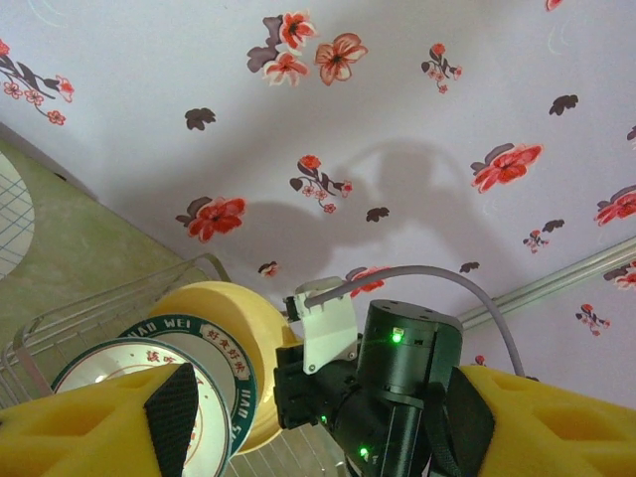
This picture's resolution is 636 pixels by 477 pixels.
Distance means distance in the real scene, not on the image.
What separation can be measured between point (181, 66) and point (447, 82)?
35.9 cm

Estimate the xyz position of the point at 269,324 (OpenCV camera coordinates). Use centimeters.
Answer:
(-5.4, 9.7, 43.8)

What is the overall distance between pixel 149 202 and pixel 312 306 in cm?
39.5

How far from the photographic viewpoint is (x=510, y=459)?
0.221ft

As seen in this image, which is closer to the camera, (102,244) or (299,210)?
(102,244)

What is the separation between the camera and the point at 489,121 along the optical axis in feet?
1.956

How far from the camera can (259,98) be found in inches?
20.75

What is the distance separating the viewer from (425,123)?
23.01 inches

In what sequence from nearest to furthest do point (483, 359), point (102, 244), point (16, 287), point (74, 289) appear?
1. point (16, 287)
2. point (74, 289)
3. point (102, 244)
4. point (483, 359)

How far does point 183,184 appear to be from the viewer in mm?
599

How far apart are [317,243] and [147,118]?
0.349 metres

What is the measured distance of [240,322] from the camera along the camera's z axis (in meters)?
0.428

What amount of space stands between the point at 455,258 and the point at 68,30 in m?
0.728

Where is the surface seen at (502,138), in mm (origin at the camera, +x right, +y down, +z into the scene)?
(294, -159, 620)

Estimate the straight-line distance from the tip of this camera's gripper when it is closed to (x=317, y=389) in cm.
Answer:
25.8

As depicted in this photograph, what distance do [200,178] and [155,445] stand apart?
557 millimetres

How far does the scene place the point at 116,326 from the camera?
0.517m

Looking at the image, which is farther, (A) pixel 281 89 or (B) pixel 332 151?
(B) pixel 332 151

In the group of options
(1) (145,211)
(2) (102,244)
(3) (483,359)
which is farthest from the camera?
(3) (483,359)

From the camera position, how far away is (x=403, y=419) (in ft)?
0.856

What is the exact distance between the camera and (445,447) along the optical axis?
248mm

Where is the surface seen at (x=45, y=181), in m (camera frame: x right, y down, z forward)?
(-0.378, -0.079, 0.536)

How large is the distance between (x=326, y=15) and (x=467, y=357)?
0.773 metres

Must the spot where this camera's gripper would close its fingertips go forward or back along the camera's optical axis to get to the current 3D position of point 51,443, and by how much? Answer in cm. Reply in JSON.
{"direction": "back", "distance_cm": 3.7}

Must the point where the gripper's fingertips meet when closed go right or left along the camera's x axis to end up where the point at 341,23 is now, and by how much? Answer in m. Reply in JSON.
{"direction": "right", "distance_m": 0.028}

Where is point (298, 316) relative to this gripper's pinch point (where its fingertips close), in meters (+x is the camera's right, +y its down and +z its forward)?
(-0.018, 0.039, 0.247)

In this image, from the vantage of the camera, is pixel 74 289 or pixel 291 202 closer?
pixel 74 289
